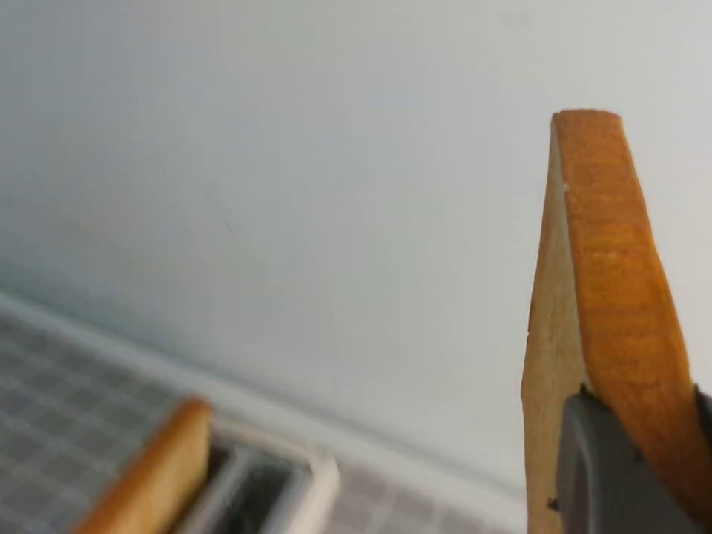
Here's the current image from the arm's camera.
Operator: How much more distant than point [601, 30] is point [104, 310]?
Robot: 31.0 centimeters.
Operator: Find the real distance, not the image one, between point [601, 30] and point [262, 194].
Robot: Best guess: 29.7 centimeters.
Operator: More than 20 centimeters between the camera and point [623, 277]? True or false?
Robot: False
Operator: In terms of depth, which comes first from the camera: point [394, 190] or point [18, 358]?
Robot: It looks like point [394, 190] is nearer.
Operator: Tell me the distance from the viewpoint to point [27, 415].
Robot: 58.0 centimeters, roughly.
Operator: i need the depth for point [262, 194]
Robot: The depth is 57.2 centimeters.
